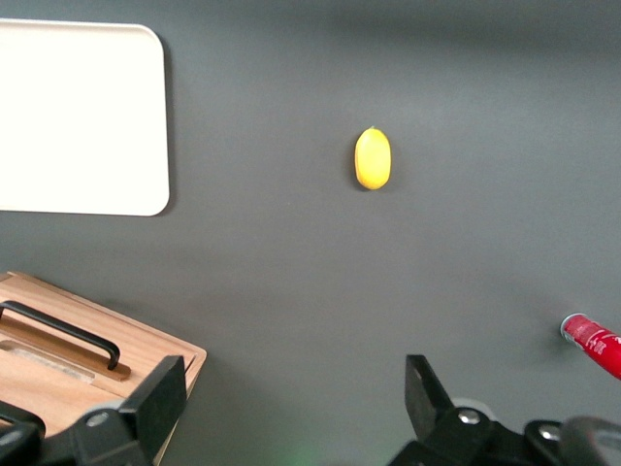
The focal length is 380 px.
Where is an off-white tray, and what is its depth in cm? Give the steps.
Pixel: (84, 146)
Opposite edges: (84, 23), (84, 212)
Size in the image = 212 − 23 = 189 px
Physical size ≈ 26.1 cm
Distance from the camera = focal length × physical size ÷ size in the image = 380 × 26.1 ÷ 189 = 52.5 cm
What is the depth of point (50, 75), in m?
0.52
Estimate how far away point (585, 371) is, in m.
0.62
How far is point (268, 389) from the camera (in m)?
0.62
